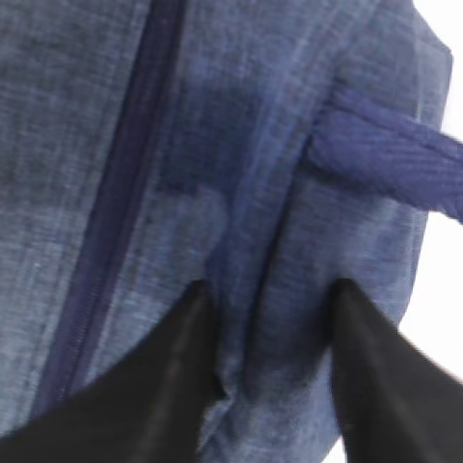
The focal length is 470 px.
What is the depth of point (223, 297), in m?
0.12
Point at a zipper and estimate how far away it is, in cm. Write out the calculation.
Position in the image: (116, 206)
Edge pixels: (93, 204), (136, 216)
Size in pixels = √((136 − 93)² + (216 − 204)²) = 45 px
True size ≈ 1.1 cm
Depth = focal length × true size / size in pixels = 470 × 1.1 / 45 = 11.5 cm
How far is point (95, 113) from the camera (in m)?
0.11
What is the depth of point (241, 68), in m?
0.11
